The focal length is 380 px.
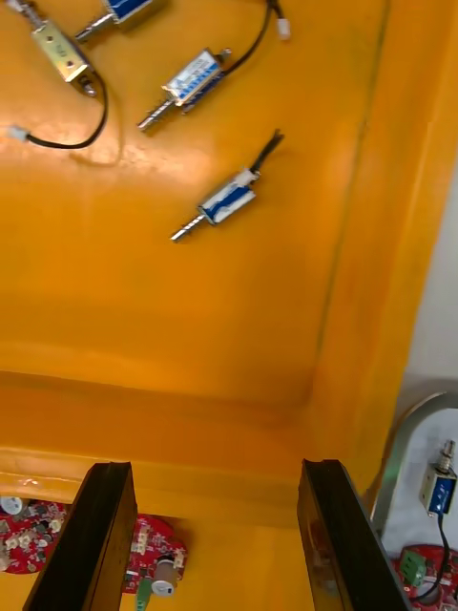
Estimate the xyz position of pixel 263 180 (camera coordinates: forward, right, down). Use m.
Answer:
(0.217, 0.025, -0.067)

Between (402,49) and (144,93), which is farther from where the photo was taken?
(144,93)

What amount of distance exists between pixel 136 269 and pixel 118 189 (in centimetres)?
4.8

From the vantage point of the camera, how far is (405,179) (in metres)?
0.160

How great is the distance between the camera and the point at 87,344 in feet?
0.780

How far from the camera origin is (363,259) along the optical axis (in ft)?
0.634

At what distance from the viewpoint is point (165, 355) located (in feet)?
0.786

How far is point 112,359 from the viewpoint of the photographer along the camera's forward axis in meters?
0.240

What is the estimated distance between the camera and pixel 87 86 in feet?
0.645

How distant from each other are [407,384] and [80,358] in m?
0.215

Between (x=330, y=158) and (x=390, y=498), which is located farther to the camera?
(x=390, y=498)

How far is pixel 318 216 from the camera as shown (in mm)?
221

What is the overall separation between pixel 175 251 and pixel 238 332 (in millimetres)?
64

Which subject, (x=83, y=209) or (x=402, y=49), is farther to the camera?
(x=83, y=209)

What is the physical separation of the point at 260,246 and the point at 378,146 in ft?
0.269

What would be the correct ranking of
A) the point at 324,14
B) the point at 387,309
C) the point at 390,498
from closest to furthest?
the point at 387,309, the point at 324,14, the point at 390,498

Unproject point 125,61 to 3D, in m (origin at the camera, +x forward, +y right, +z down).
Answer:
(0.202, -0.052, -0.128)

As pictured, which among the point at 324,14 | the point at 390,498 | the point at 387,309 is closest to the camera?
the point at 387,309

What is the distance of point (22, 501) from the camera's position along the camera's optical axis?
0.760 ft

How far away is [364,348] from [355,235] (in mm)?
67

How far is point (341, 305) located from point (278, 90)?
0.413 ft

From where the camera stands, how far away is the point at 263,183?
21.7 centimetres

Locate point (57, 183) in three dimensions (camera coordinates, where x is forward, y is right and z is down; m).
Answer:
(0.216, -0.094, -0.065)
